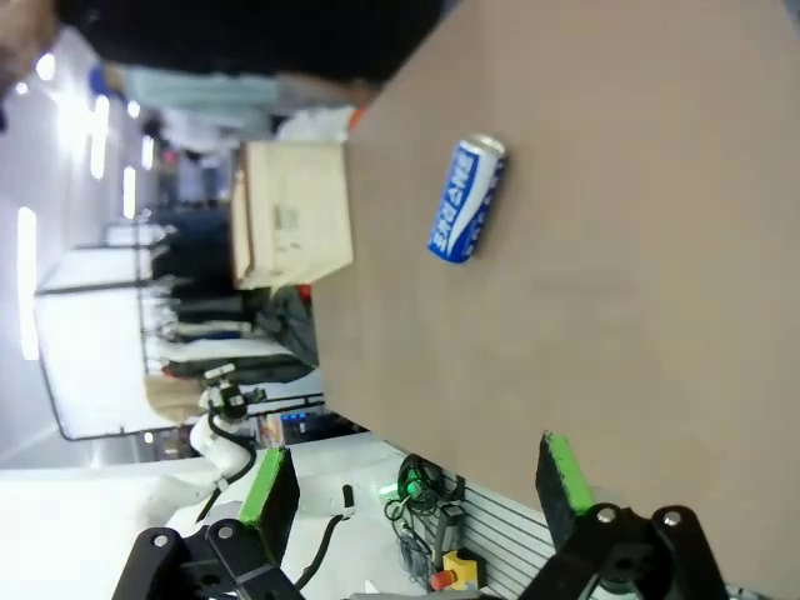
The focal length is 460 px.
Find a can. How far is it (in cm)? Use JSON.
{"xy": [476, 169], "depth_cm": 43.9}
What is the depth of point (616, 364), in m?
0.352
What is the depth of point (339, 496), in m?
0.966
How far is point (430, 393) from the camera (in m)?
0.660
